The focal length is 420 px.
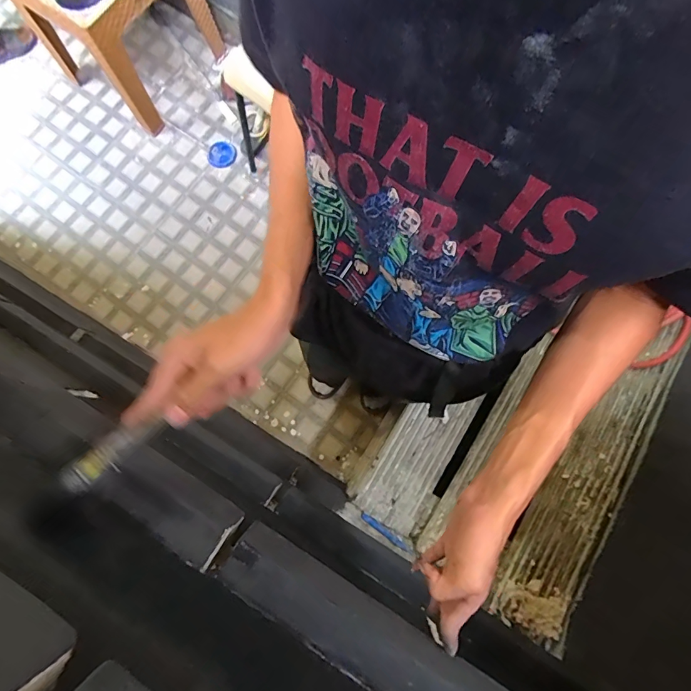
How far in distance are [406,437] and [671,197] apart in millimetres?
785

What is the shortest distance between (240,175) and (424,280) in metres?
1.581

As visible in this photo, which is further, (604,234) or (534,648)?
(534,648)

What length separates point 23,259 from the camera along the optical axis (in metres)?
1.575

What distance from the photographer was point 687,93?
0.155 metres

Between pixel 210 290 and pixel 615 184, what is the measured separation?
1.513 metres

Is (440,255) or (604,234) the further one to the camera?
(440,255)

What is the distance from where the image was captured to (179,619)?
1.132 ft

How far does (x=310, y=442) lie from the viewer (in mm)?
1427

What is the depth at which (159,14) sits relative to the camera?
6.049 ft

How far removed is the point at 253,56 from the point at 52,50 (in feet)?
6.448

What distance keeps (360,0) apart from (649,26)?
11.6cm

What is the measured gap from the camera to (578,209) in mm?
207

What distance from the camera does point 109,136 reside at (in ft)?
5.799

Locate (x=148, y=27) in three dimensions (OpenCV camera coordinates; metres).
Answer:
(-0.854, -1.373, 1.816)

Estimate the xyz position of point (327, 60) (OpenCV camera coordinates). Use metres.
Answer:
(-0.010, -0.150, 0.221)

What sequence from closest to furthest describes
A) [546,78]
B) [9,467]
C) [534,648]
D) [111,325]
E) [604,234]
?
1. [546,78]
2. [604,234]
3. [9,467]
4. [534,648]
5. [111,325]

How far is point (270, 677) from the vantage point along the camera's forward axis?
34.0 cm

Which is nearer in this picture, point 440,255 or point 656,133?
point 656,133

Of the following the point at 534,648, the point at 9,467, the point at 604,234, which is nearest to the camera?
the point at 604,234

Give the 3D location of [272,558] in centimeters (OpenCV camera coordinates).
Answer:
(-6.9, 20.1, 39.7)

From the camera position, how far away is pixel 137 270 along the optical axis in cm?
157.5

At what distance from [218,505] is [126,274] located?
141.5 cm
